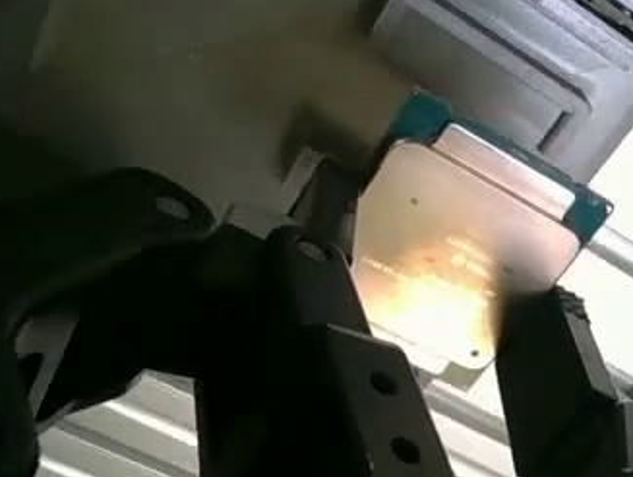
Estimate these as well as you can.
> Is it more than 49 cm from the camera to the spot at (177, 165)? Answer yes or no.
No
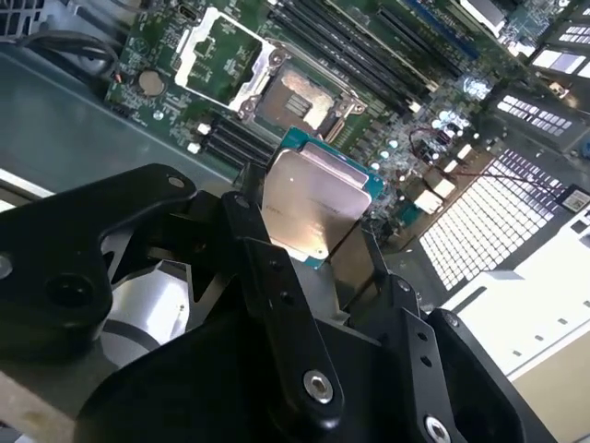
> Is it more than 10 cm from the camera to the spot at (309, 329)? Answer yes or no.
No
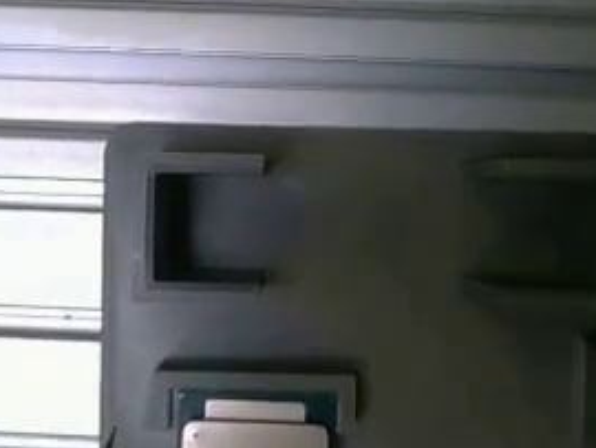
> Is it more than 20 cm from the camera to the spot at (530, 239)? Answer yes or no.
Yes
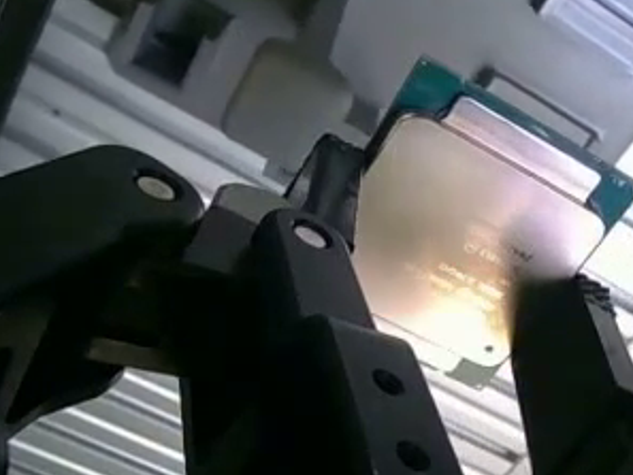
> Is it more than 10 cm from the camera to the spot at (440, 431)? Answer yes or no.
No
